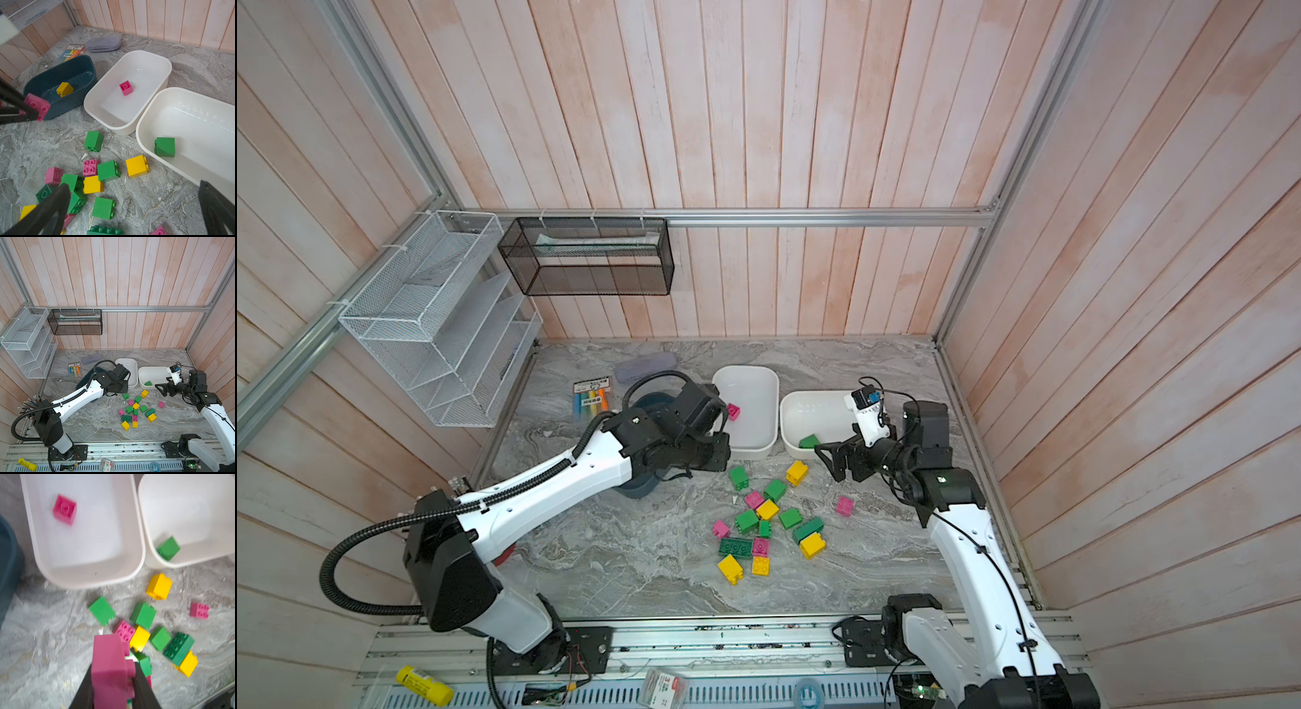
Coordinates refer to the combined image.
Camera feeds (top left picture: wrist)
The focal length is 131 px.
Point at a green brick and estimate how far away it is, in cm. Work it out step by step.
Position in the image: (165, 146)
Endpoints: (154, 147), (175, 147)
Size in the image = 175 - 154 = 21 px
Physical size ≈ 4.2 cm
Depth = focal length × physical size / size in the image = 131 × 4.2 / 21 = 26.2 cm
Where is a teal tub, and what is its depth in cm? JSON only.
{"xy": [79, 69], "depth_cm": 49.3}
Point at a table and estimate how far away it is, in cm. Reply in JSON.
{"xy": [218, 67], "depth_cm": 39.7}
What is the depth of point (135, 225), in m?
0.252
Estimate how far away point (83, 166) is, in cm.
33.2
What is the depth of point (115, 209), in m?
0.272
